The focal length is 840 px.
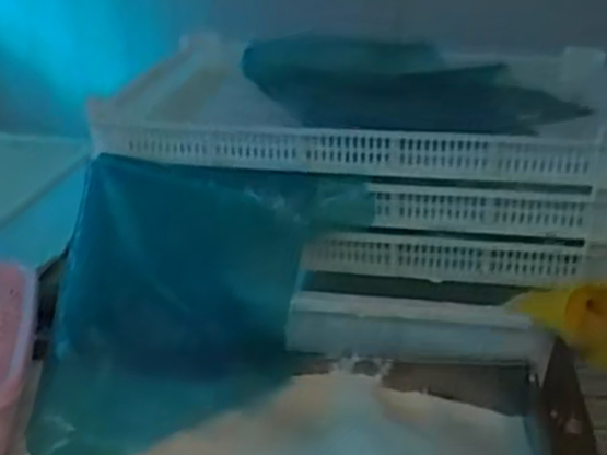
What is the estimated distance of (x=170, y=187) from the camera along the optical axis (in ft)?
2.85

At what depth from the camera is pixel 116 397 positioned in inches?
30.62

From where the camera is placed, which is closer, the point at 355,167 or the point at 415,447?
the point at 415,447

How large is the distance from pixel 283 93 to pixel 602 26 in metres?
0.53

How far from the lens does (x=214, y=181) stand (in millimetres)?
876

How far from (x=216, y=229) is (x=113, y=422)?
8.90 inches

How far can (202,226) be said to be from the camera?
87.1 cm

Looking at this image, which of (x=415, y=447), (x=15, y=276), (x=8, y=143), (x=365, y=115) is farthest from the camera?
(x=8, y=143)

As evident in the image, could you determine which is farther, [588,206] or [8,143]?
[8,143]

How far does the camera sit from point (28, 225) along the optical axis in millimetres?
1172

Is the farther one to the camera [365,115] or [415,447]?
[365,115]

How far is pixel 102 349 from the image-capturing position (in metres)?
0.80

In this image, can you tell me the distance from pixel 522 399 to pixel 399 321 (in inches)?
6.13

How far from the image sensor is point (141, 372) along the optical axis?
2.701ft

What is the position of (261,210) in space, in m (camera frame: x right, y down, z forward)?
(-0.043, -0.018, 0.870)

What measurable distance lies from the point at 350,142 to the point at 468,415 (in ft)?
1.03

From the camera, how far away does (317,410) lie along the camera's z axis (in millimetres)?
872

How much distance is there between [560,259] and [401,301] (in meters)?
0.17

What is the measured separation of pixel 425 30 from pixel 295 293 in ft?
1.43

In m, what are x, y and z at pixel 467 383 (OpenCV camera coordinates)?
(0.174, 0.165, 0.884)

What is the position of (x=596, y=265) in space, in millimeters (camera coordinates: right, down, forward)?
(298, 38, 850)

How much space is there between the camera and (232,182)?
2.873 feet

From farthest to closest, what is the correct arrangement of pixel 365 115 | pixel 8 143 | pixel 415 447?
pixel 8 143 → pixel 365 115 → pixel 415 447
